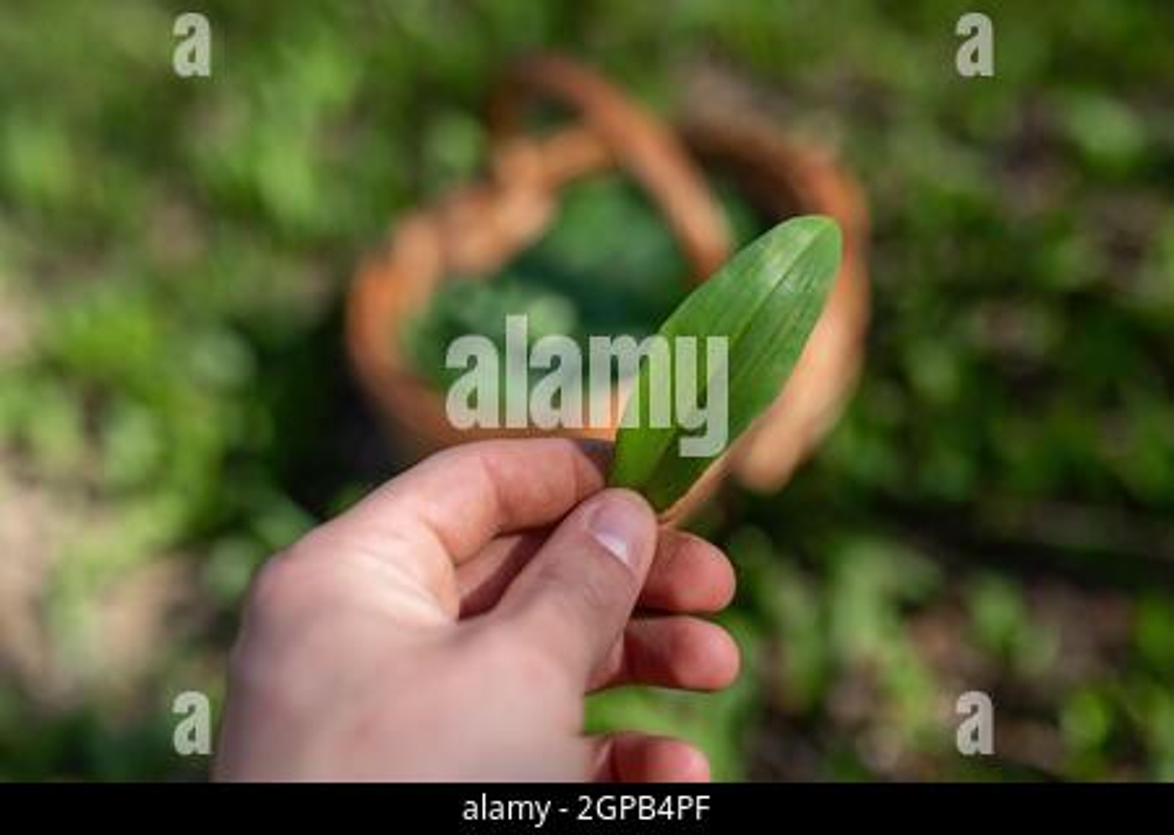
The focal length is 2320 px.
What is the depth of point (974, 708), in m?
1.427
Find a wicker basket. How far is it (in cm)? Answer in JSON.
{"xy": [687, 215], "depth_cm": 146.5}
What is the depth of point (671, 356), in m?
0.978
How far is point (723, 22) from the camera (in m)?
1.916
